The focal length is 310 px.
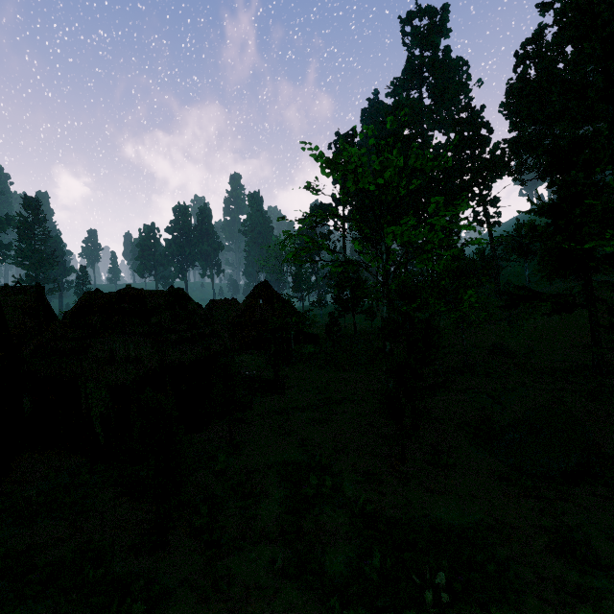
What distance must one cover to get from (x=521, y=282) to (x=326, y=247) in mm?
52188

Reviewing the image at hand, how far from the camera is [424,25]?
6488cm

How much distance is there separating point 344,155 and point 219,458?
1241 cm

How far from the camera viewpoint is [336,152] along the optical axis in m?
62.8

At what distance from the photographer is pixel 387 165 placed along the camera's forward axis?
1403cm

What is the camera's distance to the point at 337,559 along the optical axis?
21.9 feet

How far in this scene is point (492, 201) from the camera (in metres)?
42.2

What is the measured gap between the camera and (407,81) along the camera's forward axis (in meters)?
65.8

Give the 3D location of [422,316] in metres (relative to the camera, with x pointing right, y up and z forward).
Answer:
(17.58, -1.39, 46.69)

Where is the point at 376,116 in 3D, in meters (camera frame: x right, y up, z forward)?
(16.62, 45.52, 73.38)

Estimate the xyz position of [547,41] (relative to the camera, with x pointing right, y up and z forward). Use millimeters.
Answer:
(27154, 29972, 34688)

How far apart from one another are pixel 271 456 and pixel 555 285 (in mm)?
43956

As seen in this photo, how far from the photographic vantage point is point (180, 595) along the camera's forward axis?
609cm

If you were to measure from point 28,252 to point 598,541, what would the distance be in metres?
103

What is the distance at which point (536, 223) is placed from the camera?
7719 cm

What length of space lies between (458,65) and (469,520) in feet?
247

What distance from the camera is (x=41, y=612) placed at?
5859 mm
